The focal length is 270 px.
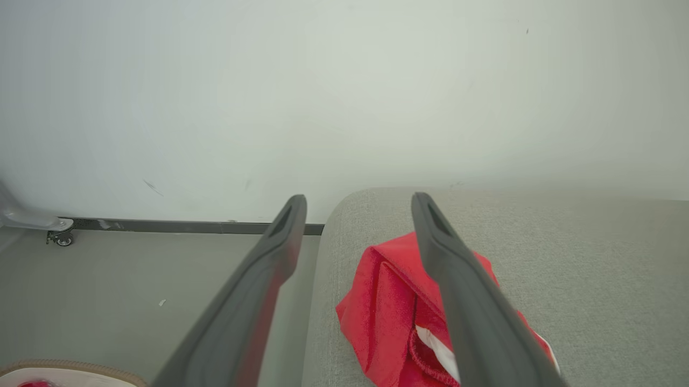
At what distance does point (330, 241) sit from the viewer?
1.270 feet

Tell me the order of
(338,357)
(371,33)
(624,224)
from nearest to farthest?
(338,357), (624,224), (371,33)

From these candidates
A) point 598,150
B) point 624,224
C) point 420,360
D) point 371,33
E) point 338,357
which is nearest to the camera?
point 420,360

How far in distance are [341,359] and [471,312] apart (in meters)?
0.216

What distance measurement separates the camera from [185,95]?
545 mm

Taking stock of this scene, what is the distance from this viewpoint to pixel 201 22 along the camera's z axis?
0.464 meters

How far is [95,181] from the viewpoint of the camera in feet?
2.220

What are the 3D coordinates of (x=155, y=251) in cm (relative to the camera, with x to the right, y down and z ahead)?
(-51.3, 16.5, 72.6)

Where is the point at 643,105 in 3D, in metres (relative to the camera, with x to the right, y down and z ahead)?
(0.611, -0.174, 0.515)

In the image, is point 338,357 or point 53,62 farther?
point 53,62

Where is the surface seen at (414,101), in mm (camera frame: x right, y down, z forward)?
(142, -180, 537)

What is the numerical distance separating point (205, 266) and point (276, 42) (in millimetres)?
565

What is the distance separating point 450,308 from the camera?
74 mm

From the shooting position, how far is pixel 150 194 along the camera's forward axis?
70.4 cm

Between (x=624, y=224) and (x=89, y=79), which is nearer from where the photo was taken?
(x=624, y=224)

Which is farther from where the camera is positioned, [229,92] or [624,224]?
[229,92]

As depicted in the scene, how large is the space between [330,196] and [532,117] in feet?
1.583

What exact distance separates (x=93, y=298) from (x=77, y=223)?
0.930 ft

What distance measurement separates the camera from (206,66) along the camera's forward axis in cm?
51.0

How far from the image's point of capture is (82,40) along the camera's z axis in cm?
48.2

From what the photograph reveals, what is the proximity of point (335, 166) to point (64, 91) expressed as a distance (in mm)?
598

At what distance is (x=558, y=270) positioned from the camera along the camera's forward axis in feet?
0.929

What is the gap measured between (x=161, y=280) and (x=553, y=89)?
964mm
